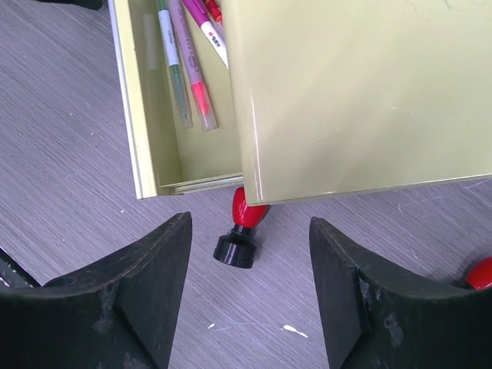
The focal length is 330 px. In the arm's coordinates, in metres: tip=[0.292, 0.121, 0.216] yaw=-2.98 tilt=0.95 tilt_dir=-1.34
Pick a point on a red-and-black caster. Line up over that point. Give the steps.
Red-and-black caster: at (491, 272)
Going straight down, the gripper lands at: (269, 213)
Error right in the picture: about 0.209 m
Error up in the picture: about -0.053 m
Picture right, in the arm's axes = (cos(yaw), sin(yaw)) = (cos(-2.98), sin(-2.98)) = (-0.987, -0.161)
Picture up, in the arm's axes = (-sin(yaw), cos(yaw)) = (0.161, -0.987)
Move = error right * picture right + error up * picture up = 0.209 * (-0.987, -0.161) + (-0.053) * (0.161, -0.987) = (-0.215, 0.019) m
Target = tip + move = (0.292, 0.121) + (-0.215, 0.019) = (0.077, 0.140) m
Distance to move = sqrt((-0.215)^2 + 0.019^2) = 0.216 m
Lined up already (within 0.02 m)? 0.216 >= 0.02, so no
